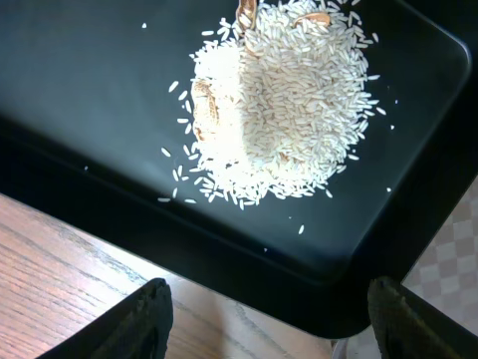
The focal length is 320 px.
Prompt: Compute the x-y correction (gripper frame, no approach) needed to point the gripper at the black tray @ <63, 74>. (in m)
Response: Left by 0.109 m; up by 0.048 m

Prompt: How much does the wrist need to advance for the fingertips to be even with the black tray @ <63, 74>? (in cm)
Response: 10.8 cm

